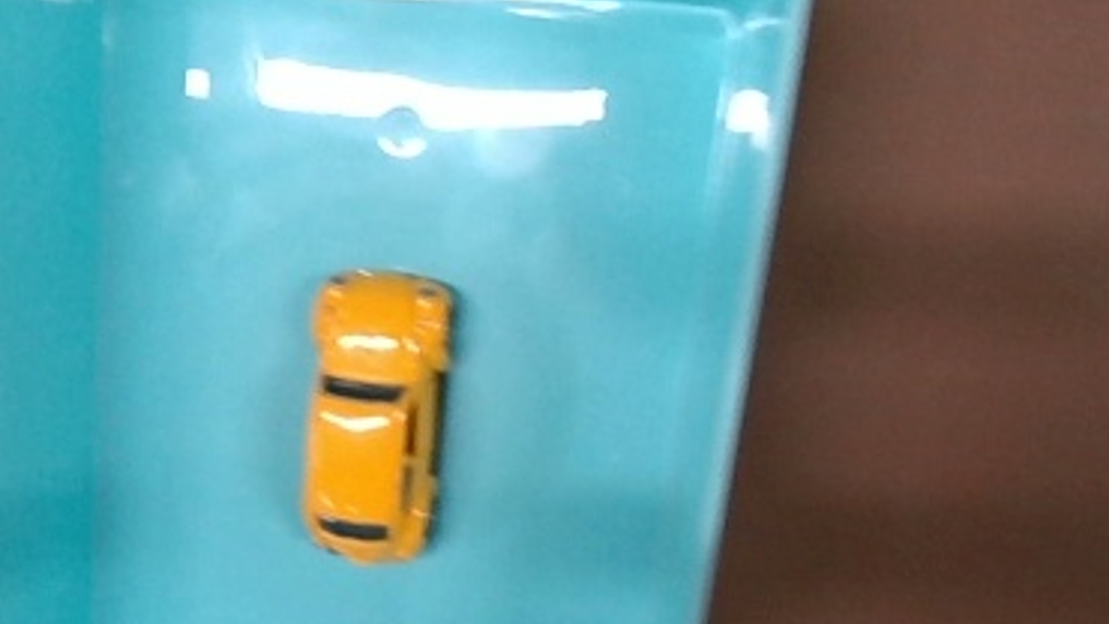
the car span: 104 mm.
the car physical width: 46 mm.
